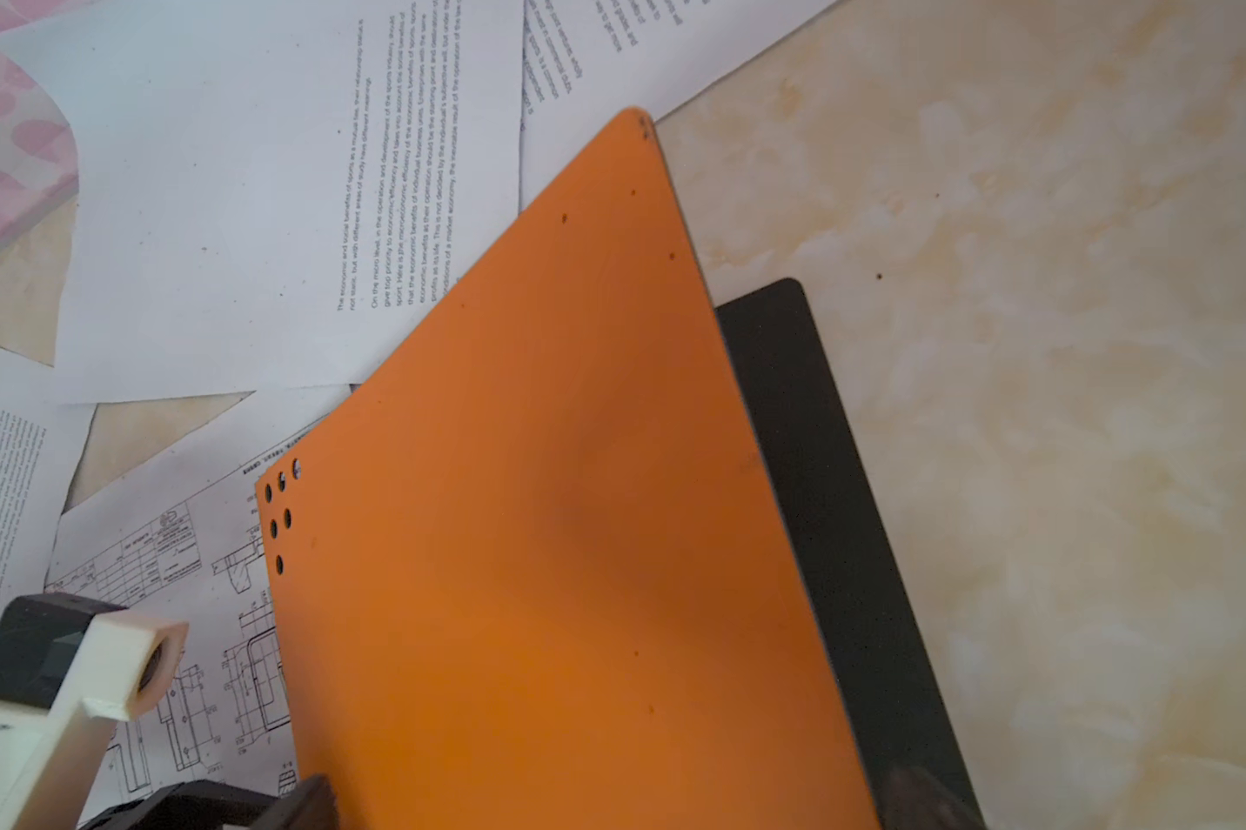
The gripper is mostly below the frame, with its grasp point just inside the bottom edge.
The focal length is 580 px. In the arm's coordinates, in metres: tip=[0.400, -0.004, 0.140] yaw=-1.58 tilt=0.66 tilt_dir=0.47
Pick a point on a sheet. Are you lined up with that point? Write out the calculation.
Sheet: pixel (289, 99)
Going straight down, the gripper lands at: (658, 733)
Error right in the picture ≈ -0.214 m
Error up in the picture ≈ 0.257 m
Picture right, in the arm's axes = (cos(yaw), sin(yaw)) = (cos(-1.58), sin(-1.58)) = (-0.009, -1.000)
Picture up, in the arm's axes = (-sin(yaw), cos(yaw)) = (1.000, -0.009)
Move = error right · picture right + error up · picture up = -0.214 · (-0.009, -1.000) + 0.257 · (1.000, -0.009) = (0.259, 0.212) m
Target = tip + move = (0.400, -0.004) + (0.259, 0.212) = (0.659, 0.208) m
Length of the move = √(0.259² + 0.212²) = 0.335 m
Lined up (within 0.02 m)? 0.335 ≥ 0.02, so no
